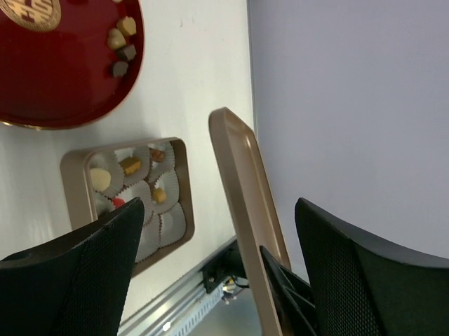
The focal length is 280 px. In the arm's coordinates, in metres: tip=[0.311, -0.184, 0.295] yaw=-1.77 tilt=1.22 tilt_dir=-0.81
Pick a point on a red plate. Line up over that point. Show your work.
Red plate: at (58, 83)
Where the gripper would land: (3, 187)
Gap right in the image ≈ 0.055 m
Gap up in the image ≈ 0.127 m
Image right, in the arm's axes = (cos(yaw), sin(yaw)) = (cos(-1.77), sin(-1.77)) = (-0.198, -0.980)
Image up, in the arm's axes = (-sin(yaw), cos(yaw)) = (0.980, -0.198)
Move = gap right · image right + gap up · image up = 0.055 · (-0.198, -0.980) + 0.127 · (0.980, -0.198) = (0.114, -0.079) m
Target = tip + move = (0.311, -0.184) + (0.114, -0.079) = (0.425, -0.263) m
Distance to move = √(0.114² + (-0.079)²) = 0.139 m
Lined up before the move (within 0.02 m)? 0.139 ≥ 0.02, so no
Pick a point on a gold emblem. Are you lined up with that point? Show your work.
Gold emblem: at (38, 15)
Where the gripper would land: (3, 187)
Gap right in the image ≈ 0.031 m
Gap up in the image ≈ 0.201 m
Image right, in the arm's axes = (cos(yaw), sin(yaw)) = (cos(-1.77), sin(-1.77)) = (-0.198, -0.980)
Image up, in the arm's axes = (-sin(yaw), cos(yaw)) = (0.980, -0.198)
Move = gap right · image right + gap up · image up = 0.031 · (-0.198, -0.980) + 0.201 · (0.980, -0.198) = (0.191, -0.070) m
Target = tip + move = (0.311, -0.184) + (0.191, -0.070) = (0.502, -0.254) m
Distance to move = √(0.191² + (-0.070)²) = 0.203 m
Lined up (within 0.02 m)? 0.203 ≥ 0.02, so no
